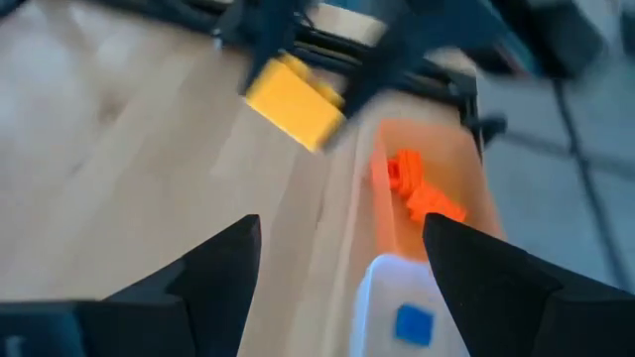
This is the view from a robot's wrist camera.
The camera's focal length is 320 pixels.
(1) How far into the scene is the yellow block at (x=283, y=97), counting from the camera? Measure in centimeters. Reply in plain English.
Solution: The yellow block at (x=283, y=97) sits about 12.2 cm away.
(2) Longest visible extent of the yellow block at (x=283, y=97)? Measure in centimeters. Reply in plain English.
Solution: 3.5 cm, roughly.
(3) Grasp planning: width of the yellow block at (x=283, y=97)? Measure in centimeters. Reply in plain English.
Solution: I'd say 2.0 cm.
